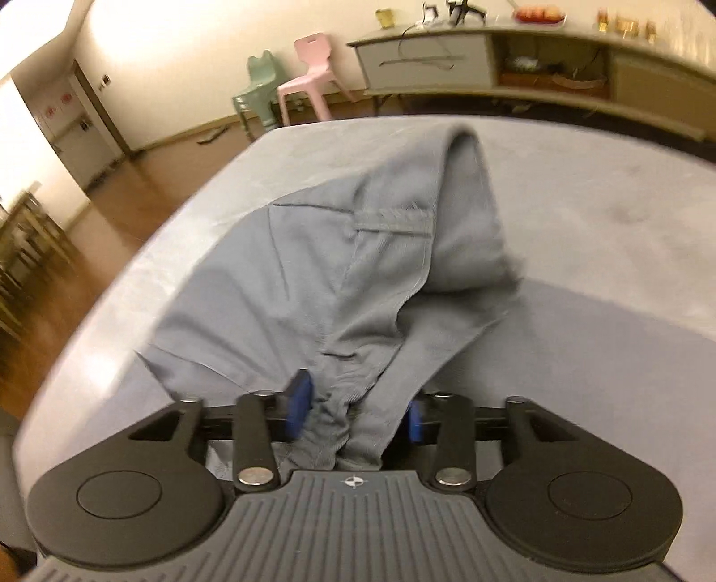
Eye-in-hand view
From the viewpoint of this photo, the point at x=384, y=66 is 113.5 centimetres away.
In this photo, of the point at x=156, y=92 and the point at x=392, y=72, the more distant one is the point at x=156, y=92.
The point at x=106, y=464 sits 5.1 centimetres from the camera.
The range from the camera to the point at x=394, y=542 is 4.5 centimetres.
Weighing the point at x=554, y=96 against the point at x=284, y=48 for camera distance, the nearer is the point at x=554, y=96.
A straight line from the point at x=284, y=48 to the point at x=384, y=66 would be 81.3 centimetres long.
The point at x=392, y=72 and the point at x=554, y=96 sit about 65.6 centimetres from each other.
